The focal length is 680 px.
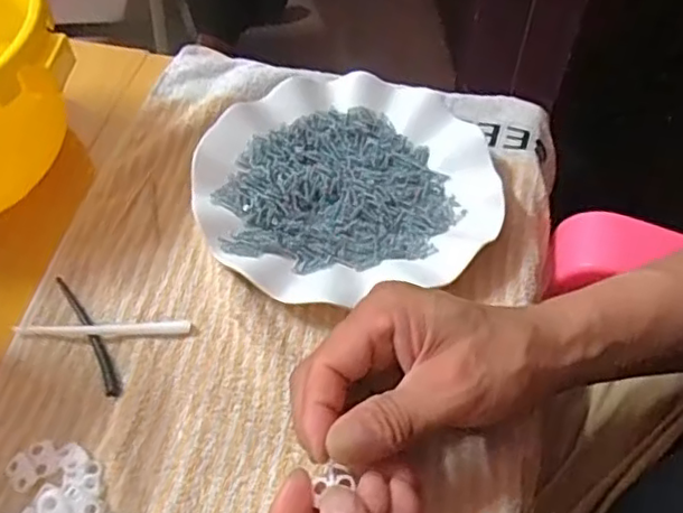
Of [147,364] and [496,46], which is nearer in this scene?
[147,364]

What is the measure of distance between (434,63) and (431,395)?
1390mm

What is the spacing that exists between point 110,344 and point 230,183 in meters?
0.120

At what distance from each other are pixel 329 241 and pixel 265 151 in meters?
0.079

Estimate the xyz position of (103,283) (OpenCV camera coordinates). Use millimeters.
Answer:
(-139, 16, 397)

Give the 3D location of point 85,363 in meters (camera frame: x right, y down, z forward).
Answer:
(-0.137, 0.057, 0.365)

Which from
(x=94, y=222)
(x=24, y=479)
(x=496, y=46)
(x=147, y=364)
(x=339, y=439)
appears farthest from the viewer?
(x=496, y=46)

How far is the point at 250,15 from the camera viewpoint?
140.8 cm

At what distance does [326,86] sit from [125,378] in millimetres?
238

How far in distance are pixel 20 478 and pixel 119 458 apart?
0.152 feet

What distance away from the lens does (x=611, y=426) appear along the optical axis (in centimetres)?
39.4

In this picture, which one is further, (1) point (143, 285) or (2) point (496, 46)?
(2) point (496, 46)

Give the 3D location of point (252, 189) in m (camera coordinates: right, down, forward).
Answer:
(-0.054, -0.041, 0.417)

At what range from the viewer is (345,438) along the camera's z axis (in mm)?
279

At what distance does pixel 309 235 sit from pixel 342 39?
3.863 feet

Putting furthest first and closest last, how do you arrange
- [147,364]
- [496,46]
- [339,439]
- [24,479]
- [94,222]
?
[496,46]
[94,222]
[147,364]
[24,479]
[339,439]

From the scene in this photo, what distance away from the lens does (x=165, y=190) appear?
43.6cm

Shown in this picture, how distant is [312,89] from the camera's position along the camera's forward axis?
47.1 centimetres

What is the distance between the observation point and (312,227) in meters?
0.409

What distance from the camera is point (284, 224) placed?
0.407 meters

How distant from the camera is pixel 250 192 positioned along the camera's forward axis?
16.36 inches

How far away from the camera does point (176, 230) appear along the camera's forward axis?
0.418 m

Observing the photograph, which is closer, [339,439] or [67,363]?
[339,439]
